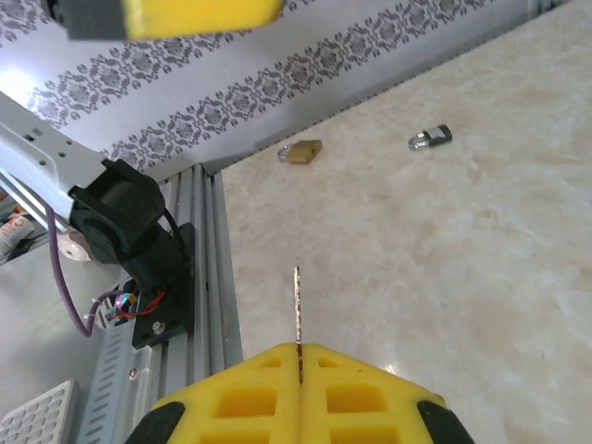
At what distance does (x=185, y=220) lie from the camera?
22.09 inches

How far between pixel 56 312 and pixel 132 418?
270 millimetres

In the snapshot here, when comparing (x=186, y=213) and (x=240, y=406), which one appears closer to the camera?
(x=240, y=406)

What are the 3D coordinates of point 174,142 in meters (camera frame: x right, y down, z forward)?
(-0.230, -0.157, 0.685)

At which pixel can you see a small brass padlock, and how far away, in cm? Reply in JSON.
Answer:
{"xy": [301, 151], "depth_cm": 55.2}

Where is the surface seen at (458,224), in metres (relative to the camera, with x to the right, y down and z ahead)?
(0.155, -0.002, 0.346)

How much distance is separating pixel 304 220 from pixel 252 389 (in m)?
0.375

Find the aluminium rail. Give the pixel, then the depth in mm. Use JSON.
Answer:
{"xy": [208, 277], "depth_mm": 440}

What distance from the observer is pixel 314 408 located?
0.062m

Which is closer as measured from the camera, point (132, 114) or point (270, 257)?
point (270, 257)

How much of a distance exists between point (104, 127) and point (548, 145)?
66.6 centimetres

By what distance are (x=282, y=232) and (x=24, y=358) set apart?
1.184 feet

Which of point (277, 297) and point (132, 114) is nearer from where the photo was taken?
point (277, 297)

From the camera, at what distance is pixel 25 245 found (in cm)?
74.7

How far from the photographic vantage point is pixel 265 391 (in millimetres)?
71

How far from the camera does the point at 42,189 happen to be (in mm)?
343

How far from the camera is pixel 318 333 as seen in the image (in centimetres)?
31.5

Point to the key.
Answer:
[297,305]

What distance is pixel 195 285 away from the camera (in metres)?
0.429

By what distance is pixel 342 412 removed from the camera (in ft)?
0.239
